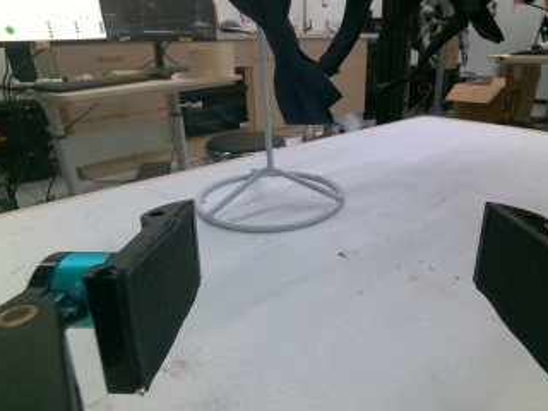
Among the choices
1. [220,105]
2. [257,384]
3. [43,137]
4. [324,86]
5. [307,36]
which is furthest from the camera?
[307,36]

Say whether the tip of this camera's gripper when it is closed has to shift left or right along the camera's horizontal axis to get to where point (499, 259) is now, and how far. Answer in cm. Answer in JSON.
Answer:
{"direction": "right", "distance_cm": 3.6}

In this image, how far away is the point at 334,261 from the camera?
0.814ft

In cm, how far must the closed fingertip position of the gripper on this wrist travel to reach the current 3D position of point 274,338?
9.7

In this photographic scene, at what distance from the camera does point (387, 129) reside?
1.958 feet

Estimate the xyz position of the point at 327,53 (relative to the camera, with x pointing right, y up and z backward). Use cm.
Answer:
(3.6, 10.0, -24.3)

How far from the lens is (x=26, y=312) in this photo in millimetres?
64

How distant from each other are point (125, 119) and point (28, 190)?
0.72 metres

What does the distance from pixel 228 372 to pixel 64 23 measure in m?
1.73

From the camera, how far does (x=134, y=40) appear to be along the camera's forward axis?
5.731 ft

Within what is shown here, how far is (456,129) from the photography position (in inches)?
22.83

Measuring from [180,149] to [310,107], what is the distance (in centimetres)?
193.6

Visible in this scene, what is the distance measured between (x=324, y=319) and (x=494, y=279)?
11.9 cm

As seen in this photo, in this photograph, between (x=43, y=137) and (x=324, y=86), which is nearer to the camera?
(x=324, y=86)

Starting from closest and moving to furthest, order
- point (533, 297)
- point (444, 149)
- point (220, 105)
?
1. point (533, 297)
2. point (444, 149)
3. point (220, 105)

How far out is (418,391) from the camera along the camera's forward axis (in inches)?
5.97

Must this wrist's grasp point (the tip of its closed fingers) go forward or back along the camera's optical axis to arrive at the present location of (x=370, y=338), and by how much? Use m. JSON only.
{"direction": "forward", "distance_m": 0.069}

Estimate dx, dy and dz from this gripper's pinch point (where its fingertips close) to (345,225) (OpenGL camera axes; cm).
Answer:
(3.9, -0.8, -18.2)

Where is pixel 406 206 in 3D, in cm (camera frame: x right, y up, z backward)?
(11.8, -0.1, -32.2)

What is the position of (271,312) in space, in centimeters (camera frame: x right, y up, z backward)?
(-0.1, -5.9, -20.4)

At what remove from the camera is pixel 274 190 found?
37.4cm

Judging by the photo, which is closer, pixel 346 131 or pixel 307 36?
pixel 346 131

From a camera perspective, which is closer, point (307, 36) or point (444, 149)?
point (444, 149)

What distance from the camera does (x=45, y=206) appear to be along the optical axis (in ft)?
1.20

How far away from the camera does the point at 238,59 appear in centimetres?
276.3

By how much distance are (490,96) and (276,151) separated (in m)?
1.95

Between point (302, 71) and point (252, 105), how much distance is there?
2858mm
